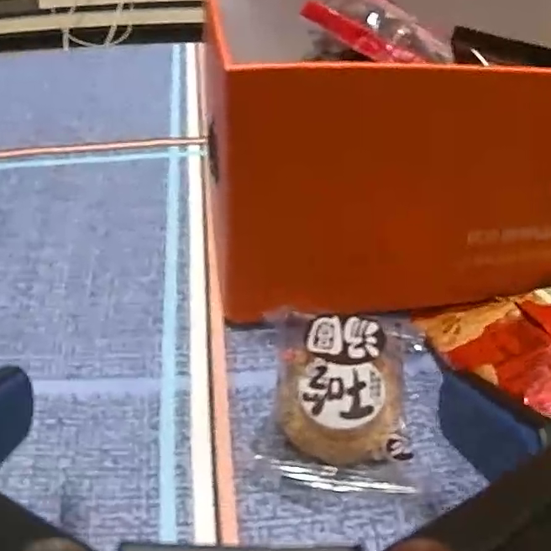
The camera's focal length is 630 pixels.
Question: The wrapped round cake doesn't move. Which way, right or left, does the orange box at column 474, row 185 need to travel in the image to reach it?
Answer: Left

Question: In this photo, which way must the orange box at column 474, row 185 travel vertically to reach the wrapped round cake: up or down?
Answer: Down

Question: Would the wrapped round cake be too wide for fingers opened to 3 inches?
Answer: Nope

